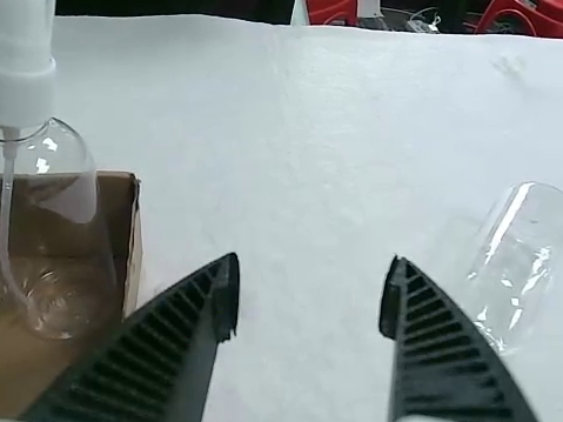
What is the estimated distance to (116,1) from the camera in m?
0.517

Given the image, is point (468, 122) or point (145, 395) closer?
point (145, 395)

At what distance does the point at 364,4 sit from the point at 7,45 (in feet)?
4.647

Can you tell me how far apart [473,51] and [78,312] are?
0.362m

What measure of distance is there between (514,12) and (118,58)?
0.959m

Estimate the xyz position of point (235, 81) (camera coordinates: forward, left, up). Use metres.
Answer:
(0.377, 0.033, 0.092)

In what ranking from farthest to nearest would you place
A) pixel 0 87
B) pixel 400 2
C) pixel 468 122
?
1. pixel 400 2
2. pixel 468 122
3. pixel 0 87

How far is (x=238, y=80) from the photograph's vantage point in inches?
14.90

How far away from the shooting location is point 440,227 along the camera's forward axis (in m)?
0.298

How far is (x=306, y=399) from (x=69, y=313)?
4.05 inches

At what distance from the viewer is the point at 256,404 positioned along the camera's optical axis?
21.3 centimetres

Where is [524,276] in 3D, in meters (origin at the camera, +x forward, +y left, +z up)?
(0.279, -0.127, -0.034)

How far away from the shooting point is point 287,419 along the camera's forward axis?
21.0 centimetres

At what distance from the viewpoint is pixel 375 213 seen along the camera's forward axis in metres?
0.301

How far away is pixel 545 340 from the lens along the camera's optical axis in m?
0.253

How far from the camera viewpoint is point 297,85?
38.3 centimetres

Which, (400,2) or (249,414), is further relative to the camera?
(400,2)
